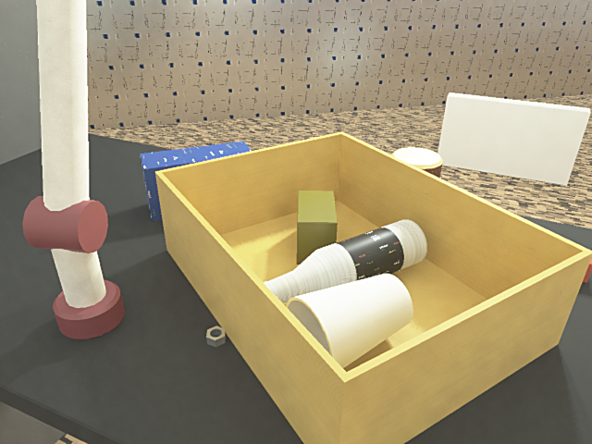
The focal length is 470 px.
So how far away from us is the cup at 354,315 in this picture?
17.4in
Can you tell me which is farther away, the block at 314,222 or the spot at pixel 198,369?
the block at 314,222
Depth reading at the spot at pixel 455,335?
14.7in
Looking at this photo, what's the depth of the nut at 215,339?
19.7in
